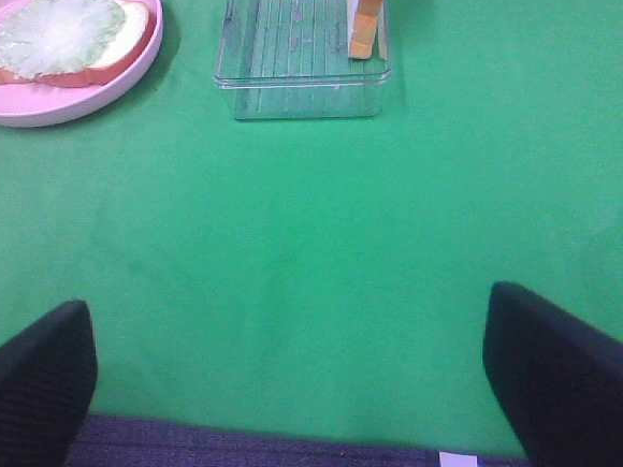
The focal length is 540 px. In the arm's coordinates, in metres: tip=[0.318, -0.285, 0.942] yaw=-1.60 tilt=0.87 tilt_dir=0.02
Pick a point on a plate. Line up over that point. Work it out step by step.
Plate: at (32, 104)
Where the gripper would land: (288, 424)
Offset right in the image ≈ -0.214 m
Offset up in the image ≈ 0.254 m
Image right, in the arm's axes = (cos(yaw), sin(yaw)) = (cos(-1.60), sin(-1.60)) = (-0.029, -1.000)
Image up, in the arm's axes = (-sin(yaw), cos(yaw)) = (1.000, -0.029)
Move = offset right * image right + offset up * image up = -0.214 * (-0.029, -1.000) + 0.254 * (1.000, -0.029) = (0.260, 0.207) m
New position = tip + move = (0.318, -0.285) + (0.260, 0.207) = (0.578, -0.078) m
Length of the move = sqrt(0.260^2 + 0.207^2) = 0.332 m
Already lined up (within 0.02 m)? 0.332 >= 0.02, so no
